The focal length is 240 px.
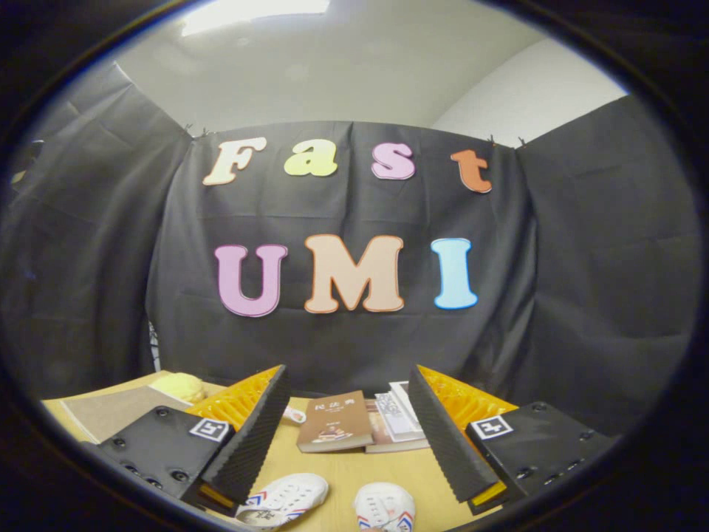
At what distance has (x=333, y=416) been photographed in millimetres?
493

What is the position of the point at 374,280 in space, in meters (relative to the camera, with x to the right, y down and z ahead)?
(0.077, 0.063, 0.920)

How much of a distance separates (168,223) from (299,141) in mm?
810

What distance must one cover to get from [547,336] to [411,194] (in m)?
0.919

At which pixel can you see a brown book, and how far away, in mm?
[335,421], 463 mm

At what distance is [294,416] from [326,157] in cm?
116.4

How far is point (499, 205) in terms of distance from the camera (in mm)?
981

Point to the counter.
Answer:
(343, 472)

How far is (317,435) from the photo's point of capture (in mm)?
406

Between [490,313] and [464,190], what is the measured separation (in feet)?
2.114

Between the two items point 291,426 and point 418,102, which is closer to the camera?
point 291,426

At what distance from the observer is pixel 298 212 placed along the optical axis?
98.3cm

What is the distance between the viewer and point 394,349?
2.837 feet

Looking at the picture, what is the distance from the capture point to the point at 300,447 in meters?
0.366

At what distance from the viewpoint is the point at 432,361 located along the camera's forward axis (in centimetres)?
83.5

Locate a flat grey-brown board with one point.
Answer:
[114,413]

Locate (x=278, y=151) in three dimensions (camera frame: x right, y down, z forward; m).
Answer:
(-0.385, -0.664, 1.057)

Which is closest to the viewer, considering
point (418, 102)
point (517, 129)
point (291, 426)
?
point (291, 426)

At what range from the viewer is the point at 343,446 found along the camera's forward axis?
370 mm

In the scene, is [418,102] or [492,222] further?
[418,102]
